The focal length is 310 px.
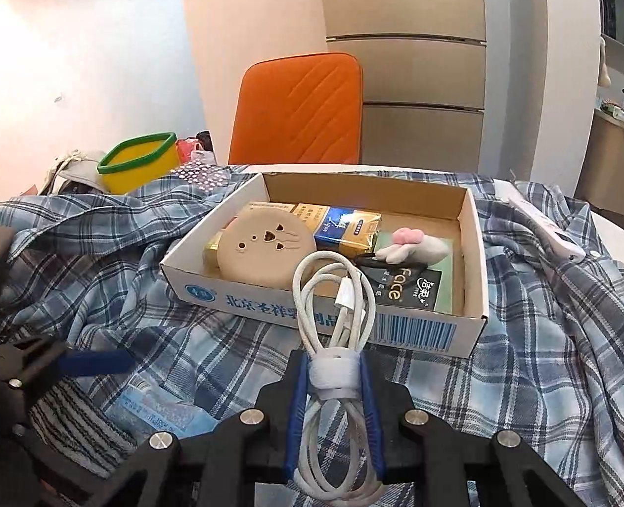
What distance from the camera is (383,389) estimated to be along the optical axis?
8.7 cm

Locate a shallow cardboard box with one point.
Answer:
[475, 263]

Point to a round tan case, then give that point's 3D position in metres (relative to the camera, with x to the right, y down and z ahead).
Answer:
(264,249), at (-0.039, -0.003, 0.244)

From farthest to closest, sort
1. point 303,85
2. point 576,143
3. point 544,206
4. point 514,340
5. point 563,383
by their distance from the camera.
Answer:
1. point 576,143
2. point 303,85
3. point 544,206
4. point 514,340
5. point 563,383

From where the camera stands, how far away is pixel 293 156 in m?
0.674

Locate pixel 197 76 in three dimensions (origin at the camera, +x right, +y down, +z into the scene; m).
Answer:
(-0.695, -1.068, 1.505)

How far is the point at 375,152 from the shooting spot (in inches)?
41.10

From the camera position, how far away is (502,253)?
236mm

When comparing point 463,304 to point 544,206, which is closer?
point 463,304

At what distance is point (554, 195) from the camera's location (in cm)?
30.5

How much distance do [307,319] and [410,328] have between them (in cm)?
7.6

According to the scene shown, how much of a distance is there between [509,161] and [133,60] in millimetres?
3221

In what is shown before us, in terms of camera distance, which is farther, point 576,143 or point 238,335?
point 576,143

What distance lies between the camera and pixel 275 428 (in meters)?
0.072

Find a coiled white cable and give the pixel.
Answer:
[335,374]

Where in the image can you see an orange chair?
(301, 109)

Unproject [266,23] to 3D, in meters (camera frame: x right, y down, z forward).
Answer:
(-0.258, -1.202, 1.231)

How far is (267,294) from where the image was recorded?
0.194 metres

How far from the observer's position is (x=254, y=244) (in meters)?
0.245

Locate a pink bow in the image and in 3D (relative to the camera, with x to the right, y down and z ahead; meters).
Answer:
[408,234], at (0.070, -0.014, 0.215)

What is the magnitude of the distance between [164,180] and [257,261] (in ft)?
0.944

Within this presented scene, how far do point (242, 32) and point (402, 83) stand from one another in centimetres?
101.9
